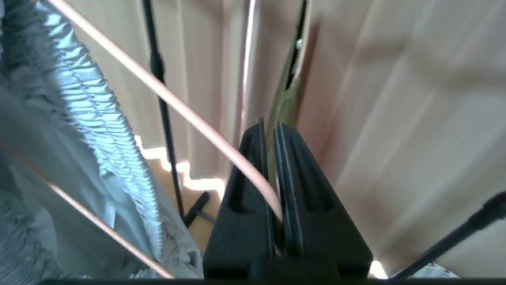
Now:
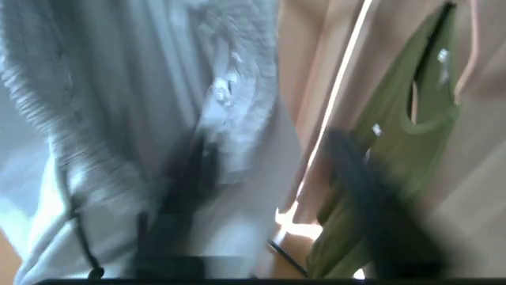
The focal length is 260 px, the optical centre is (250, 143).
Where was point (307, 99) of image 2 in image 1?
[224, 88]
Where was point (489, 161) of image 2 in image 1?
[374, 118]
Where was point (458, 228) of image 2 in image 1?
[367, 176]
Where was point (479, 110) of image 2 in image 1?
[358, 78]
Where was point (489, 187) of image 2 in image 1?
[379, 139]
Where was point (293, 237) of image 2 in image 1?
hidden
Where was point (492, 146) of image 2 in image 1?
[374, 106]
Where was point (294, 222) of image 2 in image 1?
hidden
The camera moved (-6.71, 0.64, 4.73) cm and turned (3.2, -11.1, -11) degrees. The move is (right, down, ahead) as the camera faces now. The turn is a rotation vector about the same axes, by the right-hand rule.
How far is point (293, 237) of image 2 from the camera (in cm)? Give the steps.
Match in image 1: hidden, so can't triangulate
Depth by eye ≈ 107.5 cm
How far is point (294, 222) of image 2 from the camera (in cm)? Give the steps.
Match in image 1: hidden, so can't triangulate
Depth by eye ≈ 112.4 cm
